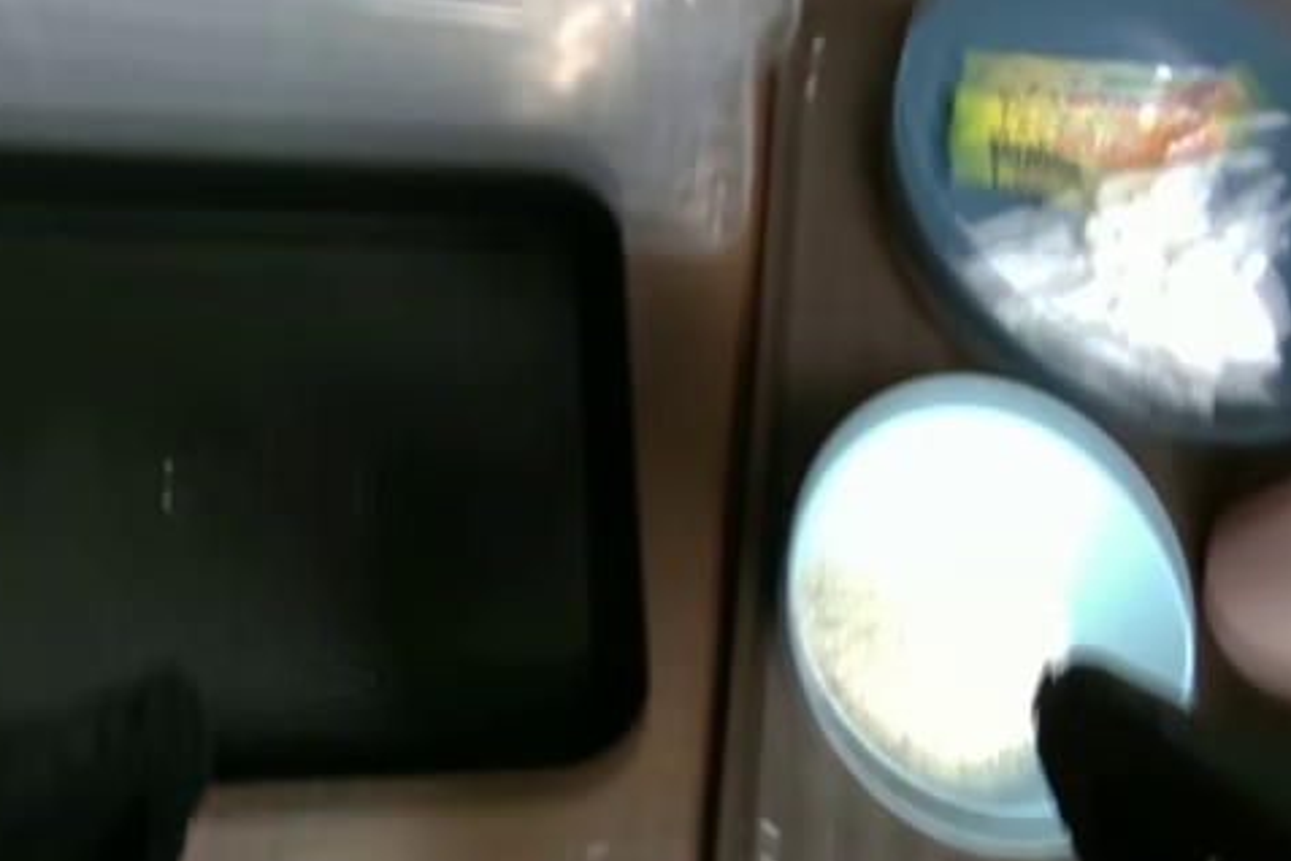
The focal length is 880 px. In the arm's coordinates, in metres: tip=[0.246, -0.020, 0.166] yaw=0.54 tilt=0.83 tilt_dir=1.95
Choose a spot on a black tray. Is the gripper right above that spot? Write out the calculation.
Black tray: pixel (185, 410)
Spot straight below the gripper: (511, 717)
Error right in the picture ≈ -0.105 m
Error up in the picture ≈ 0.089 m
Picture right, in the arm's axes = (cos(yaw), sin(yaw)) = (cos(0.54), sin(0.54)) = (0.858, 0.514)
Picture up, in the arm's axes = (-sin(yaw), cos(yaw)) = (-0.514, 0.858)
Move = error right · picture right + error up · picture up = -0.105 · (0.858, 0.514) + 0.089 · (-0.514, 0.858) = (-0.136, 0.022) m
Goal = tip + move = (0.246, -0.020) + (-0.136, 0.022) = (0.110, 0.002) m
Distance to move = √((-0.136)² + 0.022²) = 0.138 m
Lined up (within 0.02 m)? 0.138 ≥ 0.02, so no
